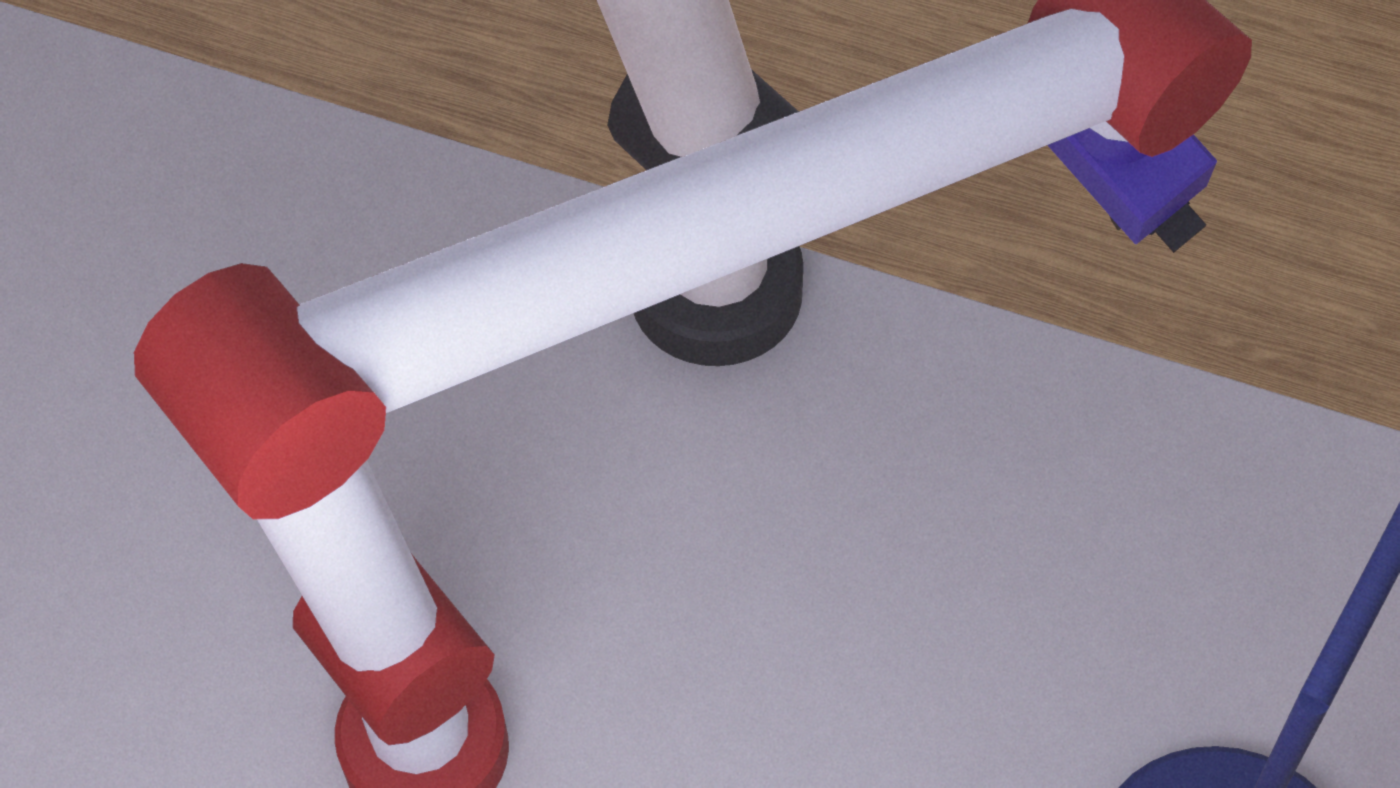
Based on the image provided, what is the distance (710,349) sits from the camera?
1378 millimetres

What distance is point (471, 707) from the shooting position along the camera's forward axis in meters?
1.257

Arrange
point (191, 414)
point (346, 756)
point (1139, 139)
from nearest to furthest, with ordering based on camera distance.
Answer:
point (191, 414) → point (1139, 139) → point (346, 756)

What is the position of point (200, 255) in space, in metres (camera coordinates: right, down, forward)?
(-0.294, -0.082, 1.441)

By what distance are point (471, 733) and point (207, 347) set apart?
1.314 ft

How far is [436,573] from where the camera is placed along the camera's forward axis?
4.378 feet

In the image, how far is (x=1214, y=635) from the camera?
1309mm

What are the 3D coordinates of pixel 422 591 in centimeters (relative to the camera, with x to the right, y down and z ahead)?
(-12.5, 8.9, 110.6)

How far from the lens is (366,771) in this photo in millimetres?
1240

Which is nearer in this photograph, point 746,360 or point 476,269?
point 476,269

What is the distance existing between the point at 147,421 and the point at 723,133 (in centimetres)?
38.8

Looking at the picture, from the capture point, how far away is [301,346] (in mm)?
907

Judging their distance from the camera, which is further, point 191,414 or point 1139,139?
point 1139,139

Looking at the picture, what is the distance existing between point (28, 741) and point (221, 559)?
140 mm

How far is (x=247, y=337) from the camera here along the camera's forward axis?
904 mm

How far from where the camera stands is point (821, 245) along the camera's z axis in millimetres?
2299

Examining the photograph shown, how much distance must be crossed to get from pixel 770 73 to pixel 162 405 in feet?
5.038

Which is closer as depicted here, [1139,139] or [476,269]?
[476,269]

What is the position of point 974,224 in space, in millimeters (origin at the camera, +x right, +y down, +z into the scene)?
(259, -160, 2308)

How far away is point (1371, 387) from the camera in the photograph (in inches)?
87.11

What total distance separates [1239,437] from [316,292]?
0.535 metres

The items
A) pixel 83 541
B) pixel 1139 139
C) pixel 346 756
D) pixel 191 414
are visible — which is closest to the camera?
pixel 191 414

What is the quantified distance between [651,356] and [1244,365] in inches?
38.43
